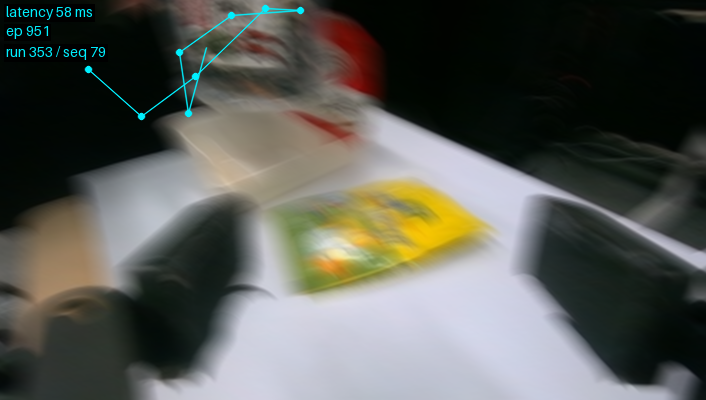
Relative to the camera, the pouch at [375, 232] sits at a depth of 14.8in.
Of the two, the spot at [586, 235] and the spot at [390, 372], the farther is the spot at [390, 372].
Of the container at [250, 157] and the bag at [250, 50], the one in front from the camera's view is the bag.
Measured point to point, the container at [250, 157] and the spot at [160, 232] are 6.7in apart.
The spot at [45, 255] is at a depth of 16.3in.
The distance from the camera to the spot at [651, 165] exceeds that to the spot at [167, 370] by 64.5in.
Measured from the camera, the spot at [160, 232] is 16.3in away.
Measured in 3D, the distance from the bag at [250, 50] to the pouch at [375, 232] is 8.5in.
